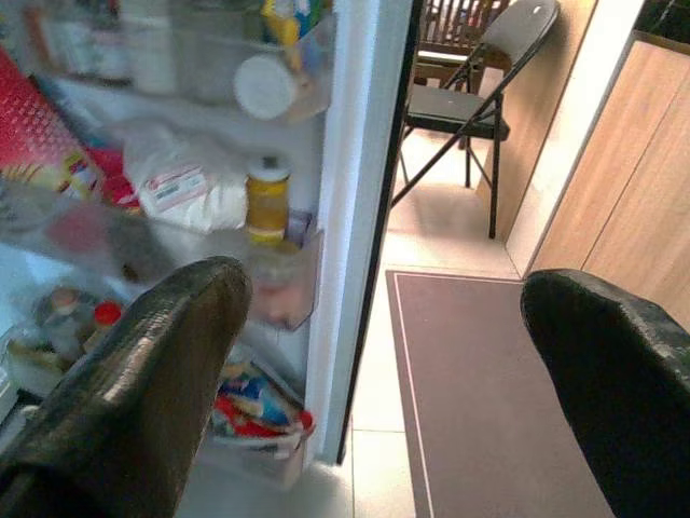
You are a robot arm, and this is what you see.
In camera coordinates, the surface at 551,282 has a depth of 9.2 centimeters.
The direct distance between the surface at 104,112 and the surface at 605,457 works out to 53.8 centimeters.
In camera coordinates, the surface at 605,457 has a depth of 7.6 centimeters.
